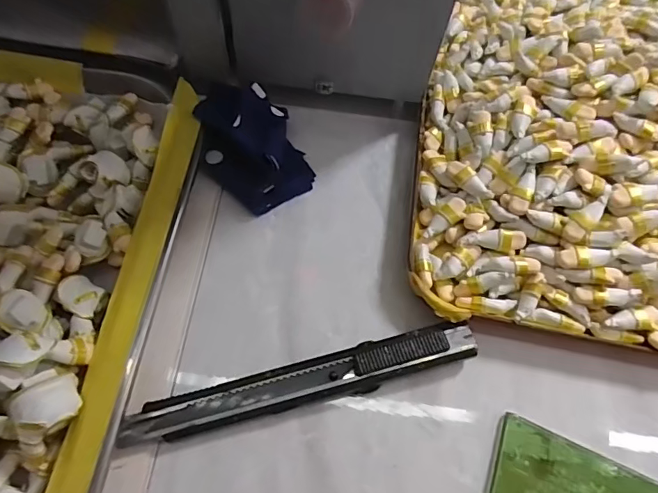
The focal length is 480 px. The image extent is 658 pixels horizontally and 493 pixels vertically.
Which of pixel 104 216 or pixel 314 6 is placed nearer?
pixel 314 6

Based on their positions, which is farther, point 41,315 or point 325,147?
point 325,147

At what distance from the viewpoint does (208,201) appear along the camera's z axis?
8.18 inches

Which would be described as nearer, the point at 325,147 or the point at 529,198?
the point at 529,198

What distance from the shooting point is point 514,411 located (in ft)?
0.596

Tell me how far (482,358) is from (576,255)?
0.174 feet

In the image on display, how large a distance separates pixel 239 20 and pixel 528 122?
128 millimetres

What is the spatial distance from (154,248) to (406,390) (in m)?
0.110

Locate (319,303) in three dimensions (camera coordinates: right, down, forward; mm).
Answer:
(-4, 23, 195)

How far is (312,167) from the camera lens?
0.218m

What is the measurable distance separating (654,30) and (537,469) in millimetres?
204

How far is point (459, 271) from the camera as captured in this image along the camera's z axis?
189 mm

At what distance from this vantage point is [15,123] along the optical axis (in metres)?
0.193

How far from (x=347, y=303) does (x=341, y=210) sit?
0.043 metres

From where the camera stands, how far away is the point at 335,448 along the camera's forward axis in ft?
0.563

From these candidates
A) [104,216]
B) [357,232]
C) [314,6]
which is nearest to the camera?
[314,6]

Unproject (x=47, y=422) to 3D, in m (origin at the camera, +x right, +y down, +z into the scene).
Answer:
(-0.086, 0.054, 0.144)

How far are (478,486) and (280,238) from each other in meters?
0.120

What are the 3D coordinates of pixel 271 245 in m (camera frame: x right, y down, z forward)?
(-0.025, 0.000, 0.204)

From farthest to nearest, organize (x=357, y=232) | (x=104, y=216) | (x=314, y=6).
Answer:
(x=357, y=232), (x=104, y=216), (x=314, y=6)

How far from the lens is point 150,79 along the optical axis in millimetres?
214

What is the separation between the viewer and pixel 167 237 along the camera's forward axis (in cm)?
18.1

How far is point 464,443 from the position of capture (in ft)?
0.575
